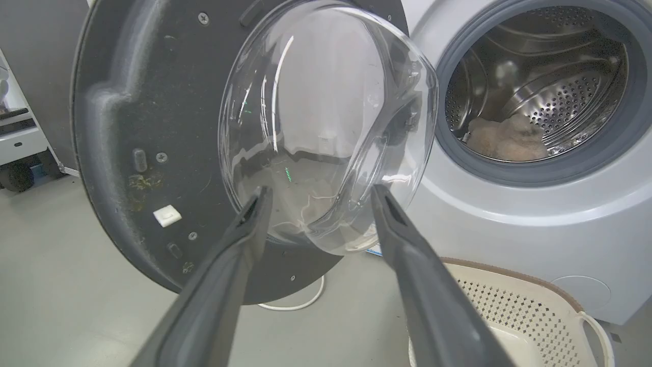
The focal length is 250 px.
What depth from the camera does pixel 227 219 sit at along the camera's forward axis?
0.797 ft

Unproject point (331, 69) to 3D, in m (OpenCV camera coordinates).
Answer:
(0.006, -0.104, 0.239)

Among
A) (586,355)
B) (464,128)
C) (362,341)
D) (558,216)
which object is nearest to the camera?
(586,355)

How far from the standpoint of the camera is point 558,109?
0.67m

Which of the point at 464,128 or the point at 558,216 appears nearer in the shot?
the point at 558,216

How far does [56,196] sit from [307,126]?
5.528 feet

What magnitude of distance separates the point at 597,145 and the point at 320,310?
66.9 centimetres

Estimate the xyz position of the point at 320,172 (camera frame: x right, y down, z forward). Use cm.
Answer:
(-0.5, -0.5, 25.4)

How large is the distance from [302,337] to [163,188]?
21.04 inches

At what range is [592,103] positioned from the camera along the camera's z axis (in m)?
0.60

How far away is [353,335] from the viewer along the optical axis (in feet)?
1.87

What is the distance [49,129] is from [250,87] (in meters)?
1.54

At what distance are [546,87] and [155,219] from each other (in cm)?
93.6

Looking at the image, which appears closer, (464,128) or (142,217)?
(142,217)

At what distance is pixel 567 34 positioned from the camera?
1.912 ft

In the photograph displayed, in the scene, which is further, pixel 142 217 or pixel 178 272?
pixel 178 272

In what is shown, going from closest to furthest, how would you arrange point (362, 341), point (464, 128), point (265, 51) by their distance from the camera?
point (265, 51) → point (362, 341) → point (464, 128)

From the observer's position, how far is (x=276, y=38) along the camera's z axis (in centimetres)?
21.6

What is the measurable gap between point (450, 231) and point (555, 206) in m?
0.21

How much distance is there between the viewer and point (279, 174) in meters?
0.24

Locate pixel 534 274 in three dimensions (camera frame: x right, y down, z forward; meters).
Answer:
(0.463, 0.215, 0.535)

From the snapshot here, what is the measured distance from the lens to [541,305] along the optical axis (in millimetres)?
482

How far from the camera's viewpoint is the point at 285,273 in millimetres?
332
